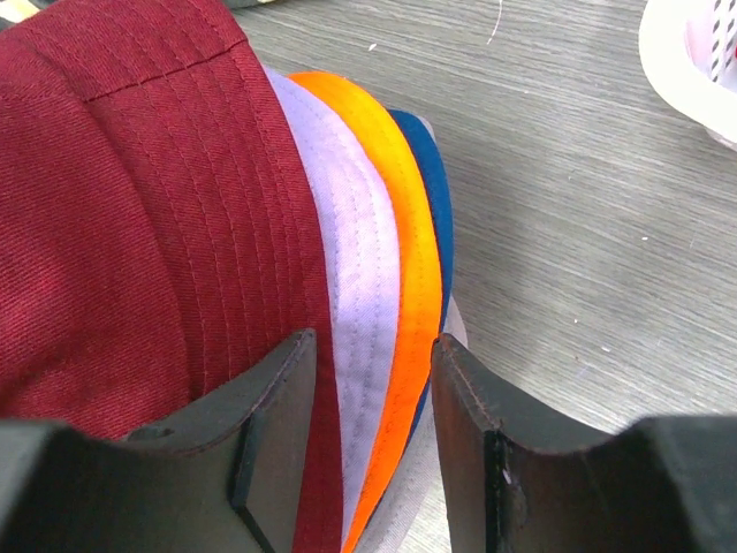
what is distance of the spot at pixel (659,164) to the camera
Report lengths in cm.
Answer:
about 26.9 cm
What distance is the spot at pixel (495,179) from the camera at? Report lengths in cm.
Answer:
about 30.3 cm
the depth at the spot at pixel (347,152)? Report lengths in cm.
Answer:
about 16.2 cm
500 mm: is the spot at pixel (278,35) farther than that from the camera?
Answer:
no
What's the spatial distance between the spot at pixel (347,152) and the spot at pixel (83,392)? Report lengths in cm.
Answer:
about 10.1 cm
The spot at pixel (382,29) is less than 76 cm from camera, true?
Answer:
yes
